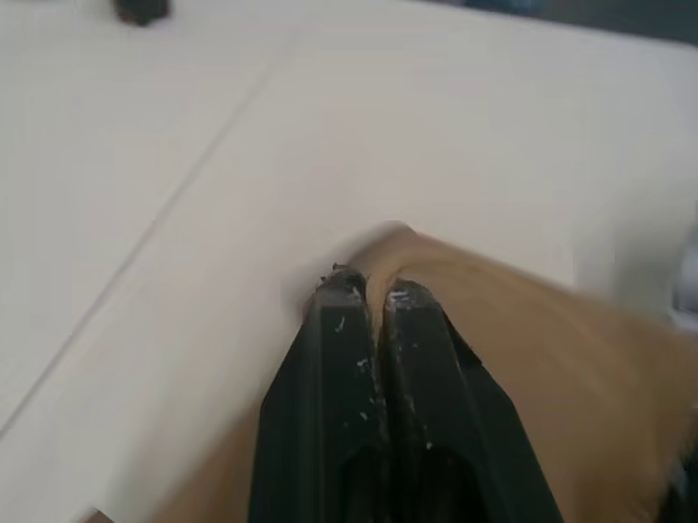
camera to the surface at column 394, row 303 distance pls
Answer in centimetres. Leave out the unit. 8.1
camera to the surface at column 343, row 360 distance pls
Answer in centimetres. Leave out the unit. 6.7
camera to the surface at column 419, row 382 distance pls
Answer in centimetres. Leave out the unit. 6.4
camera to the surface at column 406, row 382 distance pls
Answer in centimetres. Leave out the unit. 6.4
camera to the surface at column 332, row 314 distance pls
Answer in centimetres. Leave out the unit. 7.6
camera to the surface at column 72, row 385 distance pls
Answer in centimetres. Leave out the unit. 27.2
